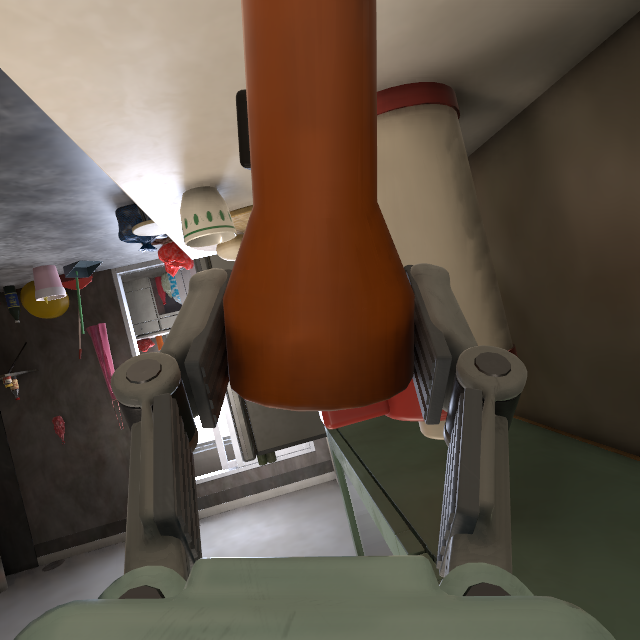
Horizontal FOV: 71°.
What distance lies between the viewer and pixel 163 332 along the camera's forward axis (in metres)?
5.58

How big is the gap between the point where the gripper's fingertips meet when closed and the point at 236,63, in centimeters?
27.2

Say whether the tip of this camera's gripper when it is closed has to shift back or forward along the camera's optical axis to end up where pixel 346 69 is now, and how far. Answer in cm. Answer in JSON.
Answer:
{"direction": "back", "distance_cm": 3.3}

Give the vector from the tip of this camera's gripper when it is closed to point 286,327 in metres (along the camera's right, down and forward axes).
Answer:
(-0.008, 0.001, -0.033)

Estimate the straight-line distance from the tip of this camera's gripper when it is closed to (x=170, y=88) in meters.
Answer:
0.29

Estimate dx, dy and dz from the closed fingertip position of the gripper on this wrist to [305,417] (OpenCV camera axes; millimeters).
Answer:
(-66, 441, 1890)

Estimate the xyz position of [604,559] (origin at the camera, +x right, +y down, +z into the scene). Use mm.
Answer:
(227, 191, 357)

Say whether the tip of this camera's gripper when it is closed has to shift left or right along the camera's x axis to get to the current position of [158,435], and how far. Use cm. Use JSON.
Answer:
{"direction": "left", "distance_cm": 3.2}

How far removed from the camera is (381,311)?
0.11 metres

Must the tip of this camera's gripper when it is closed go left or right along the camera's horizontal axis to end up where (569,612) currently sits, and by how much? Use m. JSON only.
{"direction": "right", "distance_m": 0.028}

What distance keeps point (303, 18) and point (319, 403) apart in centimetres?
8.7

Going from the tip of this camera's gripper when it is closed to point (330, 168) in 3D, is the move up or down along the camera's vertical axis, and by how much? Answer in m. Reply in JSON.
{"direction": "up", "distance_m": 0.036}

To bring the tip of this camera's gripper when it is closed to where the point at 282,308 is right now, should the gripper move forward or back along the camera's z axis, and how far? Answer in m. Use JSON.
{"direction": "back", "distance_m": 0.033}

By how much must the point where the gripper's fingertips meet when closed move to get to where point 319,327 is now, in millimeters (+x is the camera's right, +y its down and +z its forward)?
(0, 1, -34)

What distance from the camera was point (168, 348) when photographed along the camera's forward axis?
110 millimetres

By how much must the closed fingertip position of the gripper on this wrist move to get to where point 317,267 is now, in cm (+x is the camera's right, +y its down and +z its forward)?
(0.0, -1.3, -3.3)

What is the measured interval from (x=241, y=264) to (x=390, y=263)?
1.49 inches

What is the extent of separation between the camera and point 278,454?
4.81 metres

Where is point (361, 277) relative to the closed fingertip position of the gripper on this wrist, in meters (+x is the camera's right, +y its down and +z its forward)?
(0.010, -0.011, -0.031)
